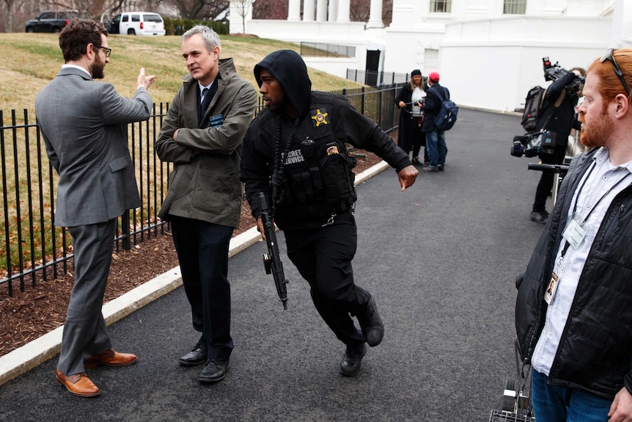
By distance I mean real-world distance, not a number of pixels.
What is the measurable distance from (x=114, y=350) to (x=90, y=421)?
2.66 ft

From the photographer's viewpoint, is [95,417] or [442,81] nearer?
[95,417]

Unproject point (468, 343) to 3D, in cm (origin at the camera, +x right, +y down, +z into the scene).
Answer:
(110, 95, 485)

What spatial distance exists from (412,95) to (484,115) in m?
13.3

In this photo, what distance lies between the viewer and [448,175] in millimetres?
12273

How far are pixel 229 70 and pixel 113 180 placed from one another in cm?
102

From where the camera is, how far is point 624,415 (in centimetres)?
203

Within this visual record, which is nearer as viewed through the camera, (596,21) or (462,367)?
(462,367)

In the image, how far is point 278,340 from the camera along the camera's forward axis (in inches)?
190

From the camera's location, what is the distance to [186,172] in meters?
4.25

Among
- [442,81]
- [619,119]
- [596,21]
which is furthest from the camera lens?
[442,81]

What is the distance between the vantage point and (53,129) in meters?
3.83

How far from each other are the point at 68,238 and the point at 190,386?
376 centimetres

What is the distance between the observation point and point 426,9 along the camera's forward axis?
42.3m

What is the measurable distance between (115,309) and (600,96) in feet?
13.1

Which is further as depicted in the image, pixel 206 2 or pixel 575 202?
pixel 206 2

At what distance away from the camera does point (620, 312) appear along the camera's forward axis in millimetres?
2076

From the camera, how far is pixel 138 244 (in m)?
6.95

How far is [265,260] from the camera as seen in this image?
393 cm

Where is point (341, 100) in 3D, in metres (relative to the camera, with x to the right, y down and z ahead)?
(0.15, -0.66, 4.03)

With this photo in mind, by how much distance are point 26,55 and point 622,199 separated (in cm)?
2061

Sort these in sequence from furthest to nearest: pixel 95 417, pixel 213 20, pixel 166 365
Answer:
pixel 213 20
pixel 166 365
pixel 95 417

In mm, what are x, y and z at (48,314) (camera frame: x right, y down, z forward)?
(-1990, 770, 5031)
